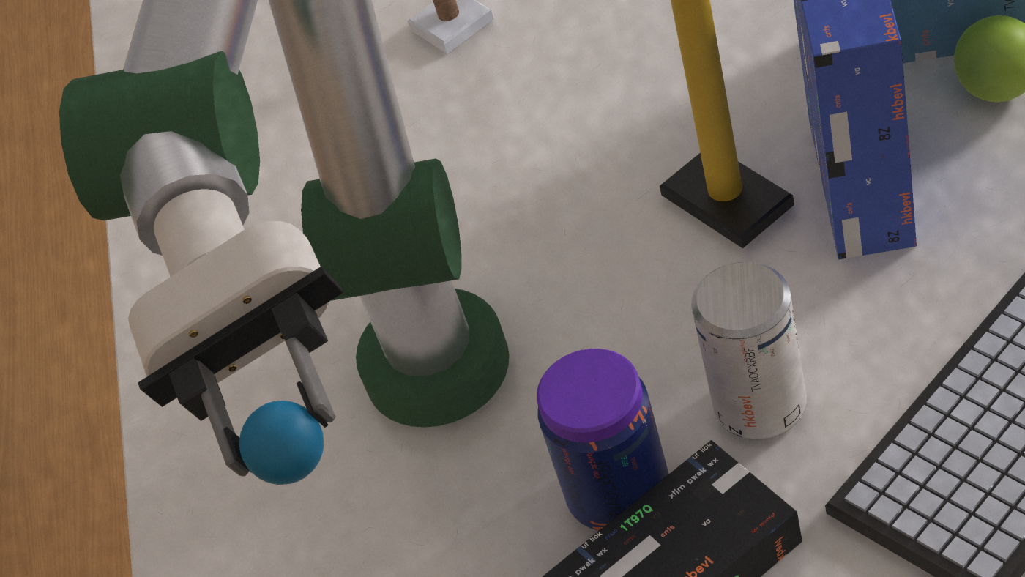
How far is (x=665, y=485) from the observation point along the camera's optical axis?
1.247 m

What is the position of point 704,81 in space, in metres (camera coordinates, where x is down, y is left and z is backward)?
(-0.149, -0.139, -1.339)

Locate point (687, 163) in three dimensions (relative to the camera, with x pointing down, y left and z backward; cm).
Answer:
(-9.9, -13.9, -146.8)

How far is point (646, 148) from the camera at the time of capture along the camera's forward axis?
4.955ft

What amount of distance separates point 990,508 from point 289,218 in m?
0.633

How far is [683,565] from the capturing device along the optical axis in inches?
47.41

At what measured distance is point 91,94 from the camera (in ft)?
3.501

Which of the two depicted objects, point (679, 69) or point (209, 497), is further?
point (679, 69)

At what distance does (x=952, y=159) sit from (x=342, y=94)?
50.5 centimetres

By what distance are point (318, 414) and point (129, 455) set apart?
1.689 ft

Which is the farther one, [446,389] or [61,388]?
[61,388]

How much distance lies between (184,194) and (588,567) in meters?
0.380

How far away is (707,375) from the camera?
127.7 centimetres

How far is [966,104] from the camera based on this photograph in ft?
4.812

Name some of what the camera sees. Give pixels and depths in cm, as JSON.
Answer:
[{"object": "can", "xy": [750, 349], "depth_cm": 122.1}, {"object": "box", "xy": [859, 121], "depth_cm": 128.4}]

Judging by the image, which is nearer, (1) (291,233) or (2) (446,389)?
(1) (291,233)

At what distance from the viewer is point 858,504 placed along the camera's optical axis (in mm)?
1230

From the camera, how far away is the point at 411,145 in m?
1.572
